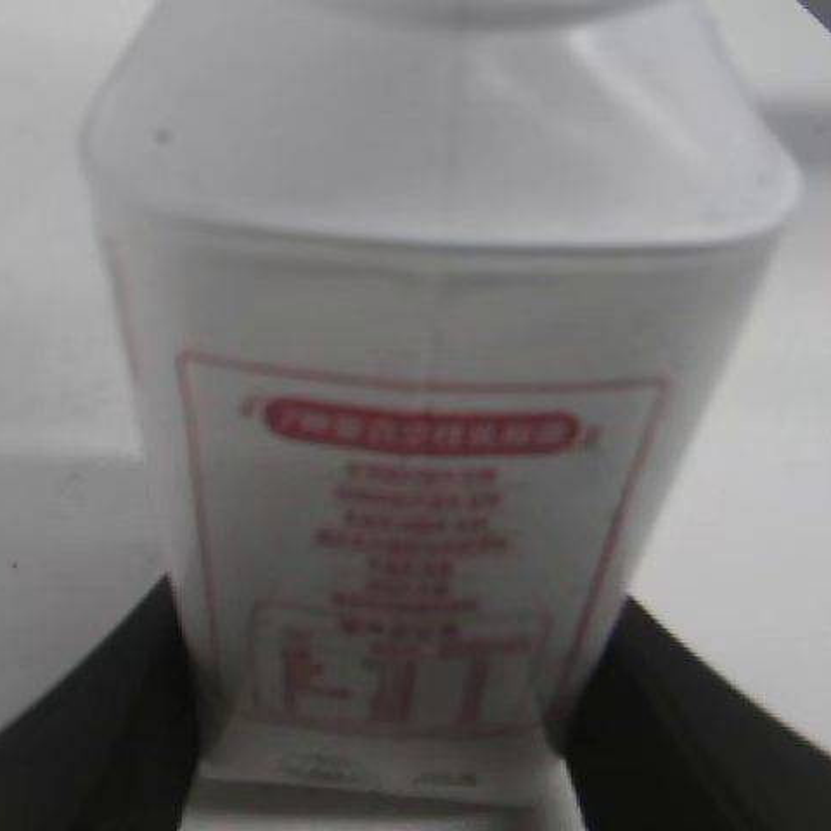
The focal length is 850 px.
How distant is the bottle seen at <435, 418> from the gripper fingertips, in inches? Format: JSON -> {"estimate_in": 2.2}
